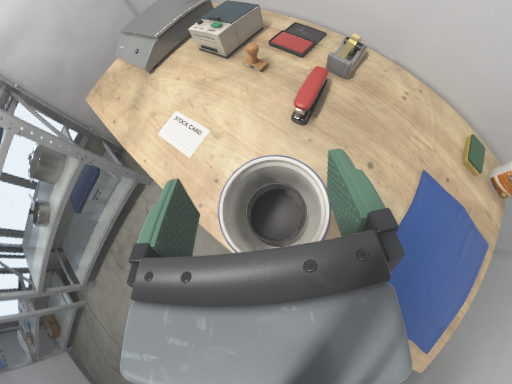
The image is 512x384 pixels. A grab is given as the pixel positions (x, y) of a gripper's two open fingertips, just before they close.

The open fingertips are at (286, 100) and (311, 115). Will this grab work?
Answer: No

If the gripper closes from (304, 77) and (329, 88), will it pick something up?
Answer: Yes

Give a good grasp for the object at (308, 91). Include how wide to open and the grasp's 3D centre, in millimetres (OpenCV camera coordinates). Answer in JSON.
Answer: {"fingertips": [[299, 87], [324, 96]], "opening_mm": 57, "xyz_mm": [117, -211, 375]}

